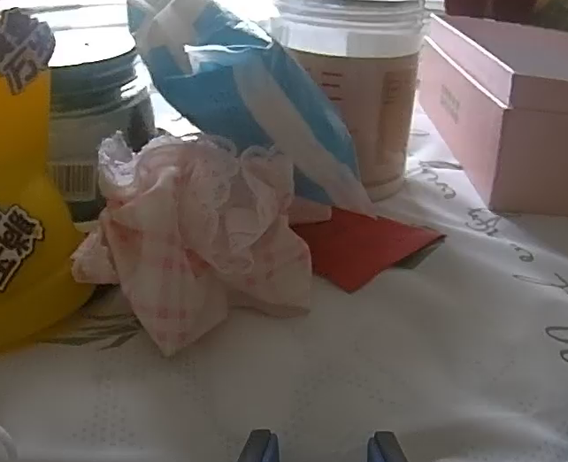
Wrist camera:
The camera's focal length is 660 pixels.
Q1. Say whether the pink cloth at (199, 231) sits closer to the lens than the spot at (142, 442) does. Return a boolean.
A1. false

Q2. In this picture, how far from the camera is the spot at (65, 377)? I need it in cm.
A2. 18.1

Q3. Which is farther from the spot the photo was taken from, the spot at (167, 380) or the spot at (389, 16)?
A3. spot at (389, 16)

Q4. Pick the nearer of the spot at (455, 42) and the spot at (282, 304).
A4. spot at (282, 304)

